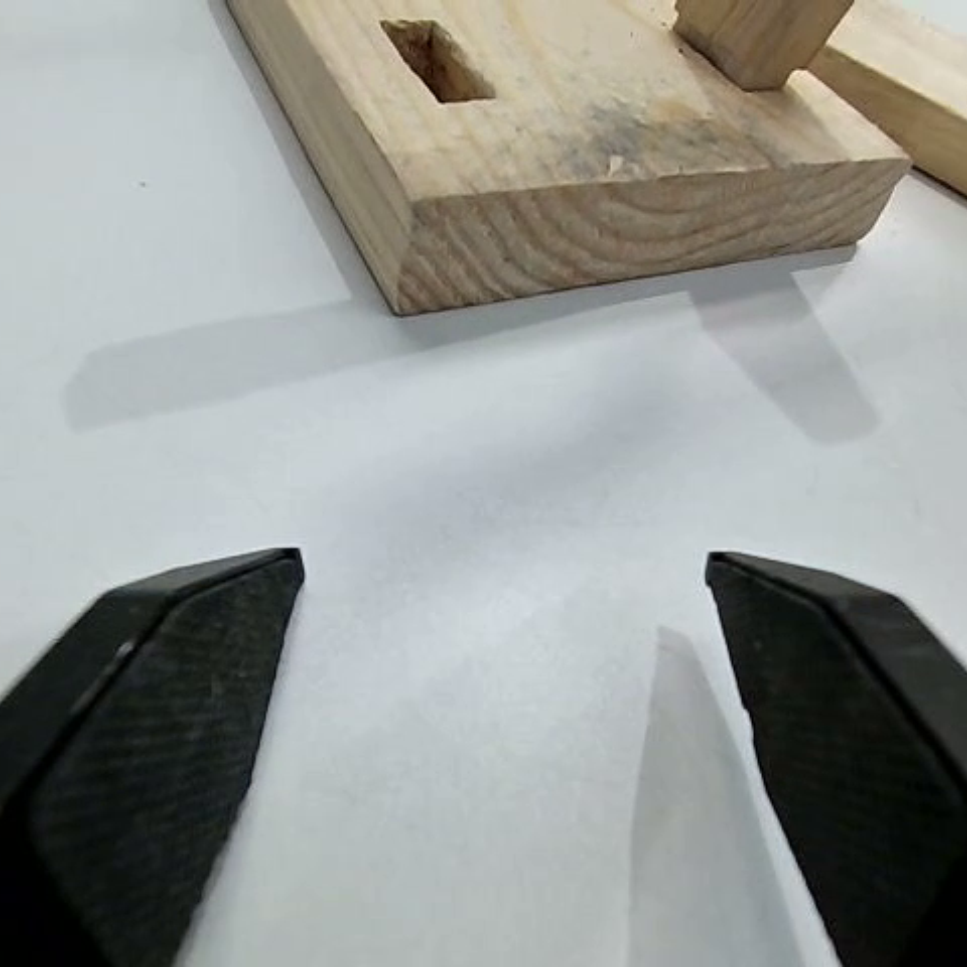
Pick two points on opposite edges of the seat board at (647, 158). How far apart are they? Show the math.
Physical size ≈ 16.1 cm
Edge pixels: (309, 158), (905, 158)
Size in pixels = 905 - 309 = 596 px
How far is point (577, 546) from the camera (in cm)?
11.5
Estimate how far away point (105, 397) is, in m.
0.11
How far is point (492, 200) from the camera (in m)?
0.12
